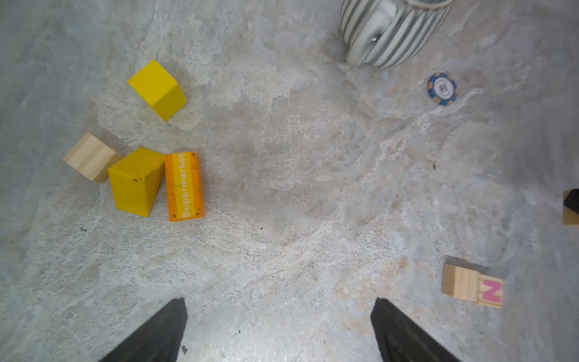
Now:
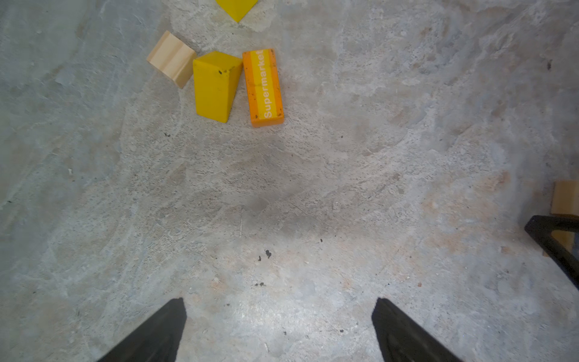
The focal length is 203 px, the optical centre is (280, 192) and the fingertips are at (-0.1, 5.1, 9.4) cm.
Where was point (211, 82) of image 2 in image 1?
[128, 186]
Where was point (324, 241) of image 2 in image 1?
[241, 332]
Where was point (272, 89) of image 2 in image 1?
[192, 190]
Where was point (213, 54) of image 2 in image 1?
[137, 152]
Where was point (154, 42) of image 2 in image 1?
[76, 138]
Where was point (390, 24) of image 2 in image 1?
[306, 128]
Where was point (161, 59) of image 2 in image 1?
[78, 161]
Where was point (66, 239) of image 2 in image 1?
out of view
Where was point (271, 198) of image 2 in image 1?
[190, 291]
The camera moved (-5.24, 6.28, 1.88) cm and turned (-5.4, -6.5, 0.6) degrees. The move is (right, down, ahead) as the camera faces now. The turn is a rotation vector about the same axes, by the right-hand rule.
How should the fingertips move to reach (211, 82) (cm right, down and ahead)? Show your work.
In image 1: (128, 186)
Lens distortion: small, but non-square pixels can throw off triangulation
Estimated depth ≈ 16.5 cm
Right of the camera ≈ -5.6 cm
Down from the camera ≈ -8.3 cm
Offset = (right, down, depth) - fingertips = (-5.6, -8.3, 16.5) - (-0.1, 5.1, 9.4) = (-5.5, -13.4, 7.1) cm
Between the fingers? no
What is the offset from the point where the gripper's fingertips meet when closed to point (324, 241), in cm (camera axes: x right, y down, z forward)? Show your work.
In image 1: (241, 332)
Lens distortion: small, but non-square pixels can throw off triangulation
Estimated depth ≈ 18.4 cm
Right of the camera ≈ 4.0 cm
Down from the camera ≈ 4.2 cm
Offset = (right, down, depth) - fingertips = (4.0, 4.2, 18.4) - (-0.1, 5.1, 9.4) = (4.1, -0.9, 9.0) cm
Between the fingers? no
